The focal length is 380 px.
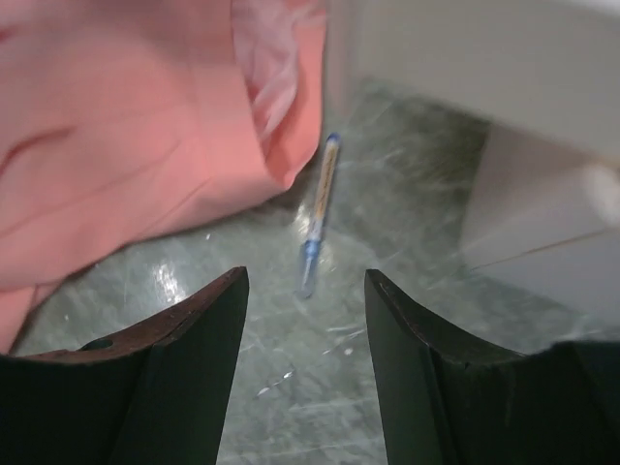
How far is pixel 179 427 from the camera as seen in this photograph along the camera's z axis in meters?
0.079

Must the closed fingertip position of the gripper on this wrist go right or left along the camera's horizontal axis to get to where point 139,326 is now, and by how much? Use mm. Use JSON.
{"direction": "left", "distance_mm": 37}

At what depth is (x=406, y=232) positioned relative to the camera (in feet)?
1.022

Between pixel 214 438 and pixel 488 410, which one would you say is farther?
pixel 214 438

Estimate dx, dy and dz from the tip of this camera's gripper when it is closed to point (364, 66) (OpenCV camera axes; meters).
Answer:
(0.025, -0.087, 0.008)

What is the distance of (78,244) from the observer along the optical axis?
0.287m

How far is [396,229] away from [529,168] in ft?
0.380

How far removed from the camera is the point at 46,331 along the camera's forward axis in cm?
28.8

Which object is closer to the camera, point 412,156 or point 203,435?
point 203,435

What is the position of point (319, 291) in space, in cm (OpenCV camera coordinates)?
(0.1, 4.7, 30.0)

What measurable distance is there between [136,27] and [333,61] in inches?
9.07

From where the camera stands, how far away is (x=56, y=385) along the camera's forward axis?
46mm

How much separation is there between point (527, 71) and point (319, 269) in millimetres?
203

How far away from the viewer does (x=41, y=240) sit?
278 mm

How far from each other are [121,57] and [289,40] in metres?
0.134

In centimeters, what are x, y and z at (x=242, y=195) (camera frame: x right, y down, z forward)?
(-5.2, -2.5, 26.6)

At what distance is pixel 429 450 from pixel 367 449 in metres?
0.239

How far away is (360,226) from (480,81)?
17.5 centimetres

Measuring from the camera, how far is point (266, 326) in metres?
0.293

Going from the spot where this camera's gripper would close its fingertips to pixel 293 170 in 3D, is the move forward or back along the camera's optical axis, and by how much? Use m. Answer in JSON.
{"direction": "forward", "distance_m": 0.137}

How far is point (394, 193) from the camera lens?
31.9 cm

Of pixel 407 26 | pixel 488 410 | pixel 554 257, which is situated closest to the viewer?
pixel 488 410

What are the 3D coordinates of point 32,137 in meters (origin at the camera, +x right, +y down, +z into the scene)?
(-0.207, -0.068, 0.273)

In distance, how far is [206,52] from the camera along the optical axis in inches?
12.58

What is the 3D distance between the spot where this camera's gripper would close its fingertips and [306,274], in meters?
0.153

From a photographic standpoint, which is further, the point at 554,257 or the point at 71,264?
the point at 71,264

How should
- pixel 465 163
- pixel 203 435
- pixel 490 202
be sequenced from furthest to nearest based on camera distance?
pixel 465 163 → pixel 490 202 → pixel 203 435
